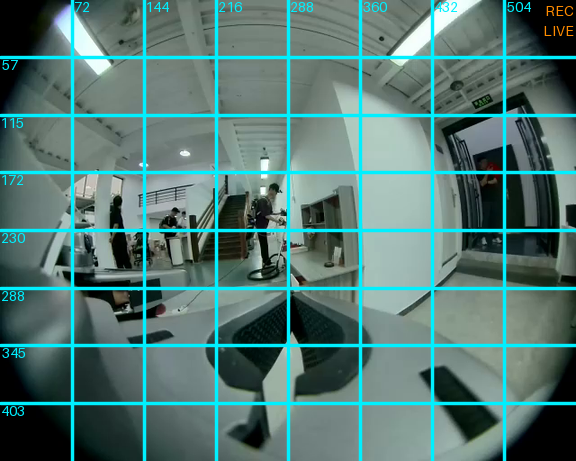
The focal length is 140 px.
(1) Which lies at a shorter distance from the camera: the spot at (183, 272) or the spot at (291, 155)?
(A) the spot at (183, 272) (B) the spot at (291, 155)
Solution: (A) the spot at (183, 272)
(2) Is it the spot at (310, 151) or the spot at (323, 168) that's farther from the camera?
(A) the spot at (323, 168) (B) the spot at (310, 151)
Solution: (B) the spot at (310, 151)
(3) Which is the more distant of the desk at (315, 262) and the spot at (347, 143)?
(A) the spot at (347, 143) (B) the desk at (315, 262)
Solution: (B) the desk at (315, 262)
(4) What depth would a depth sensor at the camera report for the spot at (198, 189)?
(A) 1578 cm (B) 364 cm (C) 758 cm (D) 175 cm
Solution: (B) 364 cm
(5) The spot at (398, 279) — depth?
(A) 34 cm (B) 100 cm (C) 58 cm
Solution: (B) 100 cm
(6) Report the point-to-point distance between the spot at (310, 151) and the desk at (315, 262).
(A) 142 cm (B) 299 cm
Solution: (A) 142 cm
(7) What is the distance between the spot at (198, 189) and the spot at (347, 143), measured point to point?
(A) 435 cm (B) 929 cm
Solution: (A) 435 cm
